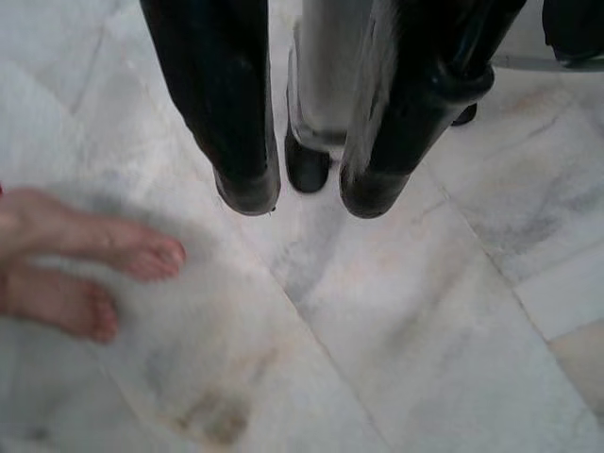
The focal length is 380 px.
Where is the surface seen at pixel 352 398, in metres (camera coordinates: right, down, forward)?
(0.088, 0.267, 0.603)

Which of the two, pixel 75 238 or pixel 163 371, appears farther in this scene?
pixel 163 371

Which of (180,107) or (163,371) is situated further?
(163,371)

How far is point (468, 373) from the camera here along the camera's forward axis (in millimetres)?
604

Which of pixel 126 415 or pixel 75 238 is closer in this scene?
pixel 75 238

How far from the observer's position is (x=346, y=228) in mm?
598

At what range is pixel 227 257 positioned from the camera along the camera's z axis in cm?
59.8

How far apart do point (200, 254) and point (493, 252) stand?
0.467 metres

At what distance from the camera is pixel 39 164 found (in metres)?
0.592

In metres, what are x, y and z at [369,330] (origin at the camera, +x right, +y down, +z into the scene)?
(0.114, 0.157, 0.603)

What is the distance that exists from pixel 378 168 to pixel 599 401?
0.765 m

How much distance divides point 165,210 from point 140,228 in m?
0.088

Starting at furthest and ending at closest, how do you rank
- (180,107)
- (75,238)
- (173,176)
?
(173,176) > (75,238) > (180,107)

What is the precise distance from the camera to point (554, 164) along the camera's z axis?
0.596m

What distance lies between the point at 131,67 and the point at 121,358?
465mm

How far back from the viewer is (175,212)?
1.965 ft

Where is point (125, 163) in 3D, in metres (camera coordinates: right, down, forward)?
(-0.274, -0.109, 0.597)

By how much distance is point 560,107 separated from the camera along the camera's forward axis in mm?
593

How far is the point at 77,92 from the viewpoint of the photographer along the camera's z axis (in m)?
0.595

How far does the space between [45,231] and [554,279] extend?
74.1 centimetres

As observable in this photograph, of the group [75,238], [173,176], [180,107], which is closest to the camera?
[180,107]

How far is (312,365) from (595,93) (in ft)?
2.052

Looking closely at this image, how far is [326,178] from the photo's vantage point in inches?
23.34
